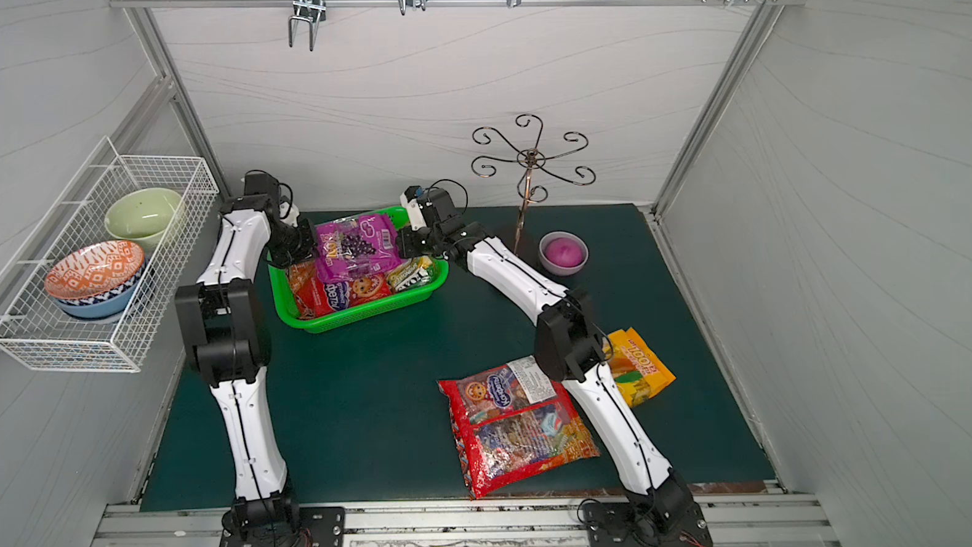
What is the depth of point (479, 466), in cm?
78.8
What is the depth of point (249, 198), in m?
0.748
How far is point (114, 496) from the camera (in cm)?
79.2
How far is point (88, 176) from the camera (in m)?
0.734
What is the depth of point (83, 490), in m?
0.723
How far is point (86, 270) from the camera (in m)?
0.642
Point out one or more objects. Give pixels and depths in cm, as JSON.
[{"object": "orange patterned bowl", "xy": [91, 267], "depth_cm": 64.8}, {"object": "blue bowl", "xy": [103, 307], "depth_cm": 57.7}]
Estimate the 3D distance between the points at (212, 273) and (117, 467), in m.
0.490
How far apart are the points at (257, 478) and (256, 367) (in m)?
0.172
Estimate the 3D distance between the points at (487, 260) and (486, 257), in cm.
0.6
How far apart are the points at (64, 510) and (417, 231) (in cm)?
72.8
